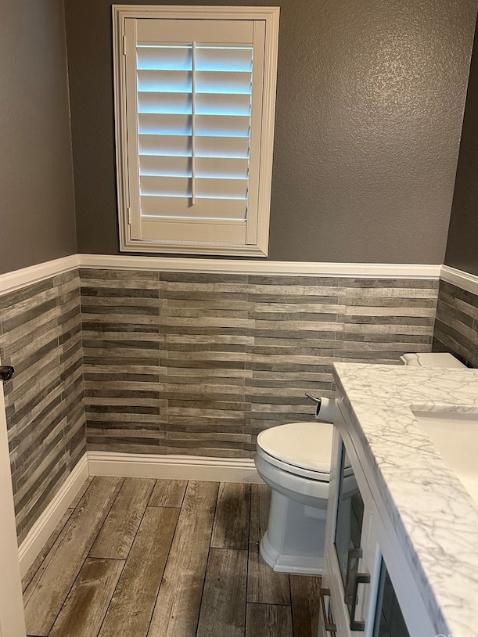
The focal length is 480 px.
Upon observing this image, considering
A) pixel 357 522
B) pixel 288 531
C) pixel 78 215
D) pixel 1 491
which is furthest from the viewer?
pixel 78 215

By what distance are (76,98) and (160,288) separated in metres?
0.92

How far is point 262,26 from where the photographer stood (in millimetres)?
2008

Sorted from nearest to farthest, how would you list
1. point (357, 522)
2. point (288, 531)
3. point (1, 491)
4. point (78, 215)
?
point (357, 522)
point (1, 491)
point (288, 531)
point (78, 215)

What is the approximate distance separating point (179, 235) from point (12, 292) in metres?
0.81

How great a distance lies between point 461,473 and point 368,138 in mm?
1542

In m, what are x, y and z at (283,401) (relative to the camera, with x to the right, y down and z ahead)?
(0.22, 0.41, 2.40)

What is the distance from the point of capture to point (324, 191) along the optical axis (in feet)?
7.15

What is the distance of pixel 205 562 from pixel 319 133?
1.86 m

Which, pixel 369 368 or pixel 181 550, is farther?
pixel 181 550

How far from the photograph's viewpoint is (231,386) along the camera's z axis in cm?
240

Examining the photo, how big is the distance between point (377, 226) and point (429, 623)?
6.03 ft

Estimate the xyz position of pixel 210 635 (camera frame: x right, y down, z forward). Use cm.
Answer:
(-9, 106, 162)

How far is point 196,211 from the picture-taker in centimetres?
222

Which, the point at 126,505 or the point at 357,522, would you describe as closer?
the point at 357,522

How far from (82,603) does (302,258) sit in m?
1.63

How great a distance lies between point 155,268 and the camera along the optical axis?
2.30 m

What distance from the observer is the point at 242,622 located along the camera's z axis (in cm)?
168

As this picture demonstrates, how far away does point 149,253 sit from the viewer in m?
2.28

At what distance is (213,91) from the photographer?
2077 mm

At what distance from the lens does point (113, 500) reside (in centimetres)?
232

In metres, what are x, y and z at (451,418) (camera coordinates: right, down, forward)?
(0.48, 0.22, 1.09)

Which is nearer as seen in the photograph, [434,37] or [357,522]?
[357,522]
